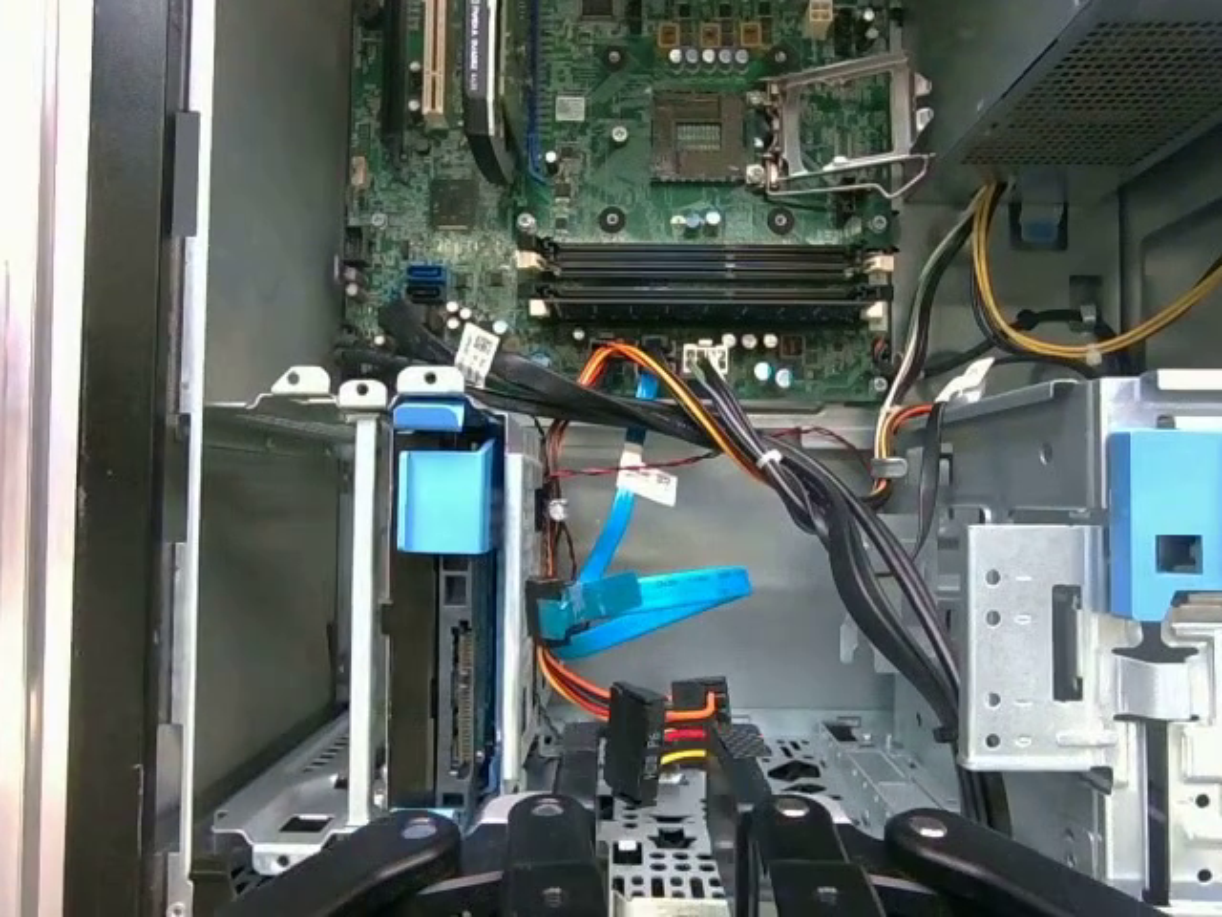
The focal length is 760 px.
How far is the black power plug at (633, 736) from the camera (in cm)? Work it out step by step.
Actual span ≈ 2.5 cm
Opposite edges: (627, 802), (638, 687)
Span in pixels = sqrt((638 - 627)^2 + (802 - 687)^2) = 116 px
Distance = focal length * actual span / span in pixels = 760 * 2.5 / 116 = 16.4 cm
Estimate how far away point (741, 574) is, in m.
0.224
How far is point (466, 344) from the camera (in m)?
0.265
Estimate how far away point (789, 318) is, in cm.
32.1
